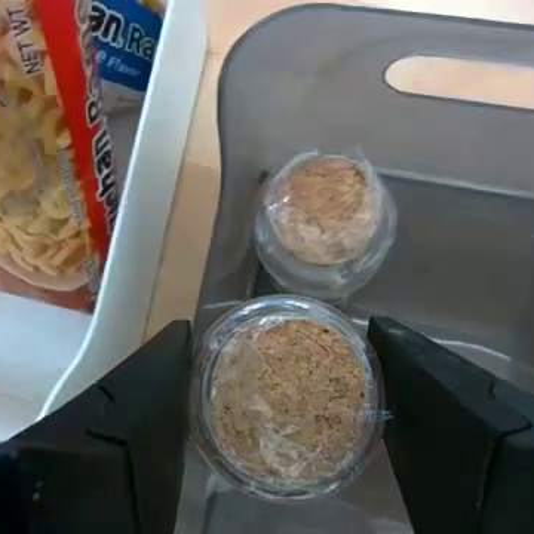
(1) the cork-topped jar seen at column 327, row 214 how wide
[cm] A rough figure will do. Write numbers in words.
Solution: four centimetres
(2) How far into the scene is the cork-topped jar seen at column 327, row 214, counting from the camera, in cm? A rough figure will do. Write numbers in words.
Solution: thirteen centimetres
